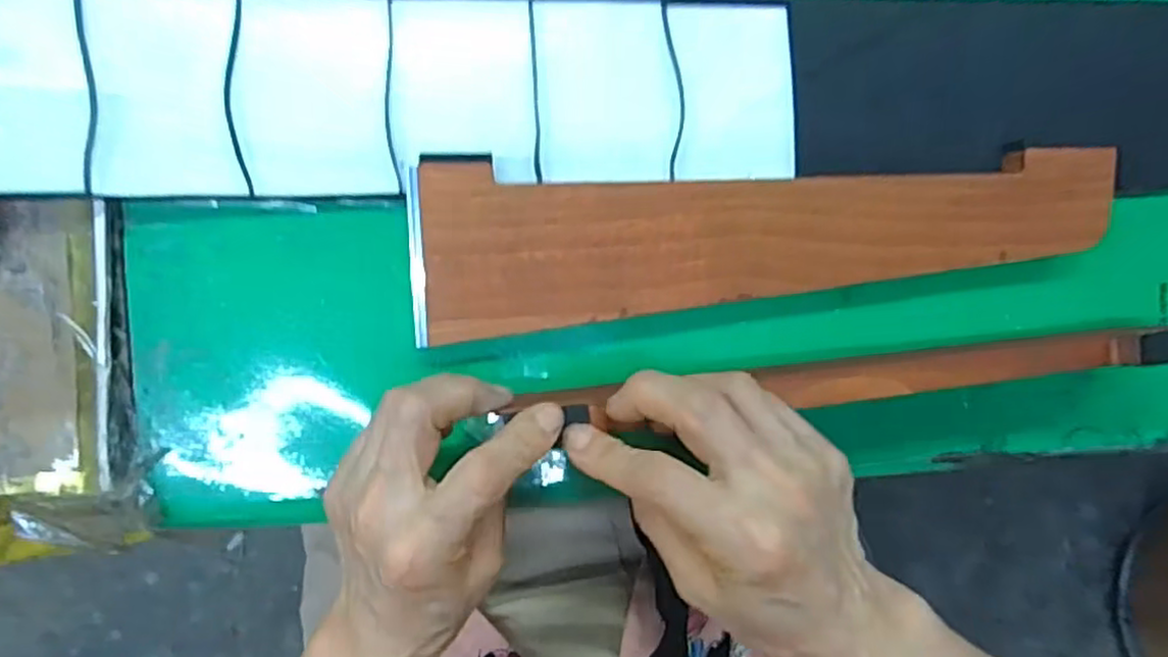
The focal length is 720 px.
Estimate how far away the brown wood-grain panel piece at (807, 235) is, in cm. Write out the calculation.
Endpoints: (410, 253), (1098, 244)
Physical span: about 33.0 cm
Span in pixels = sqrt((1098 - 410)^2 + (253 - 244)^2) = 688 px
Depth = focal length * physical span / span in pixels = 720 * 33.0 / 688 = 34.5 cm
